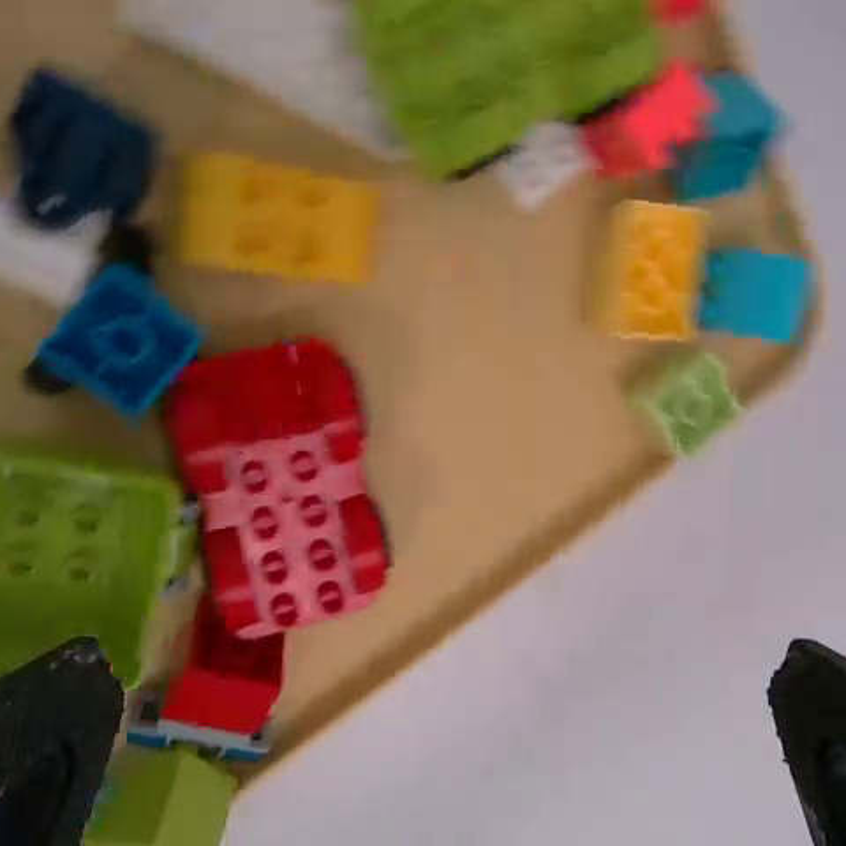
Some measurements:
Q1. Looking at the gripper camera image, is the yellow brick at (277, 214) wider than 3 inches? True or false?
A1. False

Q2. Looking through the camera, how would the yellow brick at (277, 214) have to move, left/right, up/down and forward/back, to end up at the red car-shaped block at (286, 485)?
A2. Right 0 inches, down 3 inches, forward 0 inches

